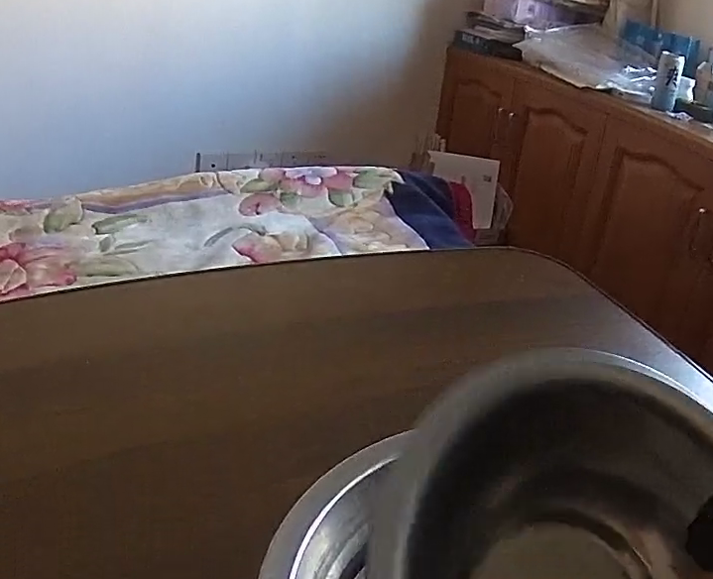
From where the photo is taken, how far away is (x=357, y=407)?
1.123ft

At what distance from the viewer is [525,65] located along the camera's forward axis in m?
1.978

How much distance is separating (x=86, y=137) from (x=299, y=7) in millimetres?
704

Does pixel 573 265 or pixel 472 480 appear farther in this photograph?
pixel 573 265

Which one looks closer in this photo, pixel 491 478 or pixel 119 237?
pixel 491 478

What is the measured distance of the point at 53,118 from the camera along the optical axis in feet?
6.279

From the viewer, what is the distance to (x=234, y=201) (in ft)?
4.406

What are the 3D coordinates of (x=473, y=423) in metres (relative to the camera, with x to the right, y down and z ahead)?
(0.029, 0.033, 0.177)

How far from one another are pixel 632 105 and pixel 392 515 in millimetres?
1682

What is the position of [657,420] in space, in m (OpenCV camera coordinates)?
(0.084, 0.034, 0.191)

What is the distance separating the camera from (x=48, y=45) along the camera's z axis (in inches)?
71.74

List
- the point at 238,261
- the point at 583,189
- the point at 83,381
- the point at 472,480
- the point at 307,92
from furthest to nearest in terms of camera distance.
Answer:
1. the point at 307,92
2. the point at 583,189
3. the point at 238,261
4. the point at 83,381
5. the point at 472,480

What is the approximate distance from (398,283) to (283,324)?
0.306ft

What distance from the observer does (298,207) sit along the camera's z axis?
1338 mm

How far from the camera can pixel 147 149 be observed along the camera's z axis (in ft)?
6.797

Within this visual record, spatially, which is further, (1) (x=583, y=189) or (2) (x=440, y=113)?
(2) (x=440, y=113)

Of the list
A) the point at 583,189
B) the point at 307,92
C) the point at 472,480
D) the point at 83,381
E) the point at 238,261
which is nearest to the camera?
the point at 472,480

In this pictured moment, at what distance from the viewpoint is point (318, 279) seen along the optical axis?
461 millimetres

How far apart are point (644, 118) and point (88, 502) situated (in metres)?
1.569

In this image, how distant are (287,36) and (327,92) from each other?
22.5cm

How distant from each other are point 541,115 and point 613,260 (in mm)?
464

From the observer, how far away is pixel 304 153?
2.272 metres

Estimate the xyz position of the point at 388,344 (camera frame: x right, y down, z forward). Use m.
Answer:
(0.017, 0.030, 0.400)
